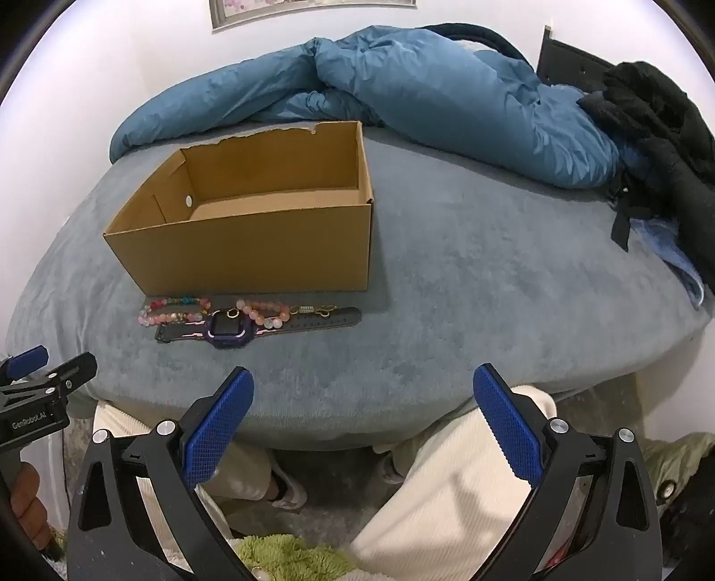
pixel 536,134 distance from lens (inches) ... 14.2
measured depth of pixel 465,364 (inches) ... 9.4
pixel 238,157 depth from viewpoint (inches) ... 14.0
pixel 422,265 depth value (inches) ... 12.5
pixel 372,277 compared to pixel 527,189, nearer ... pixel 372,277
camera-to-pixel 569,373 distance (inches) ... 9.1
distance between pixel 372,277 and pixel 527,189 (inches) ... 15.2
